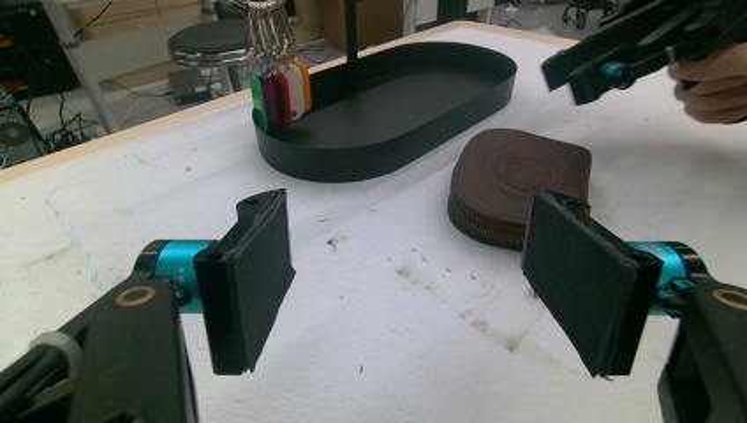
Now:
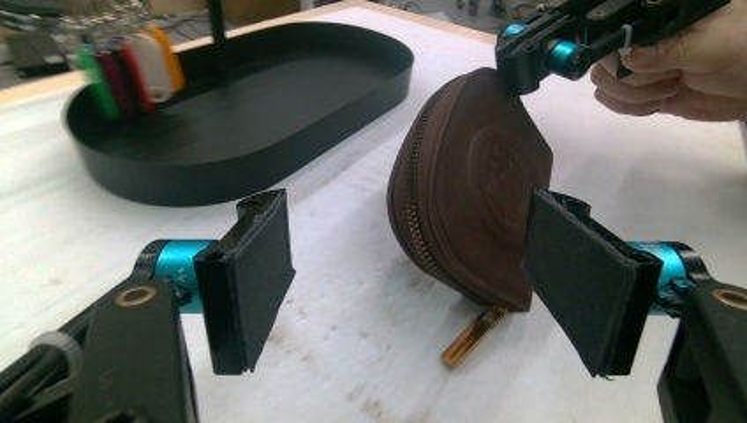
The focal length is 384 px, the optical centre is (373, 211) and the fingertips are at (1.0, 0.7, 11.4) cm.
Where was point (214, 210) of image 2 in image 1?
[353, 186]
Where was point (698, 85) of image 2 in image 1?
out of view
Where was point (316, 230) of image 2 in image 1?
[432, 203]
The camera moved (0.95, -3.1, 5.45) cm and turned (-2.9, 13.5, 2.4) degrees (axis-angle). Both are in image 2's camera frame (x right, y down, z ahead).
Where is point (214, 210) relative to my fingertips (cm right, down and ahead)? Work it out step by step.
Same point in image 1: (353, 186)
Lens distortion: small
With the camera's turn undone = (353, 186) rotated by (2.9, -13.5, -2.4) degrees = (258, 168)
Parallax in x = 258 − 214 = 44 px
Pixels from centre = 258 − 373 = -115 px
Depth = (focal length × move right − pixels from centre × move ahead) / parallax = (384 × 0.95 − (-115) × 5.45) / 44 = (364.8 − (-626.75)) / 44 = 991.55 / 44 = 22.5 cm
Right of the camera = (x − centre x) × depth / focal length = (214 − 373) × 22.5 / 384 = -9.3 cm
Down from the camera = (y − centre y) × depth / focal length = (210 − 211) × 22.5 / 384 = -0.1 cm
From the fingertips = (right, down, depth) − fingertips = (-9.3, -0.1, 22.5) − (1.0, 0.7, 11.4) = (-10.3, -0.8, 11.1) cm
Between the fingers? no
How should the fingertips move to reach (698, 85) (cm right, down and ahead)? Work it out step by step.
Same point in image 1: out of view, so can't triangulate
Estimated depth ≈ 22.7 cm
Right of the camera ≈ 19.4 cm
Down from the camera ≈ -7.5 cm
From the fingertips = (right, down, depth) − fingertips = (19.4, -7.5, 22.7) − (1.0, 0.7, 11.4) = (18.4, -8.2, 11.3) cm
Between the fingers? no
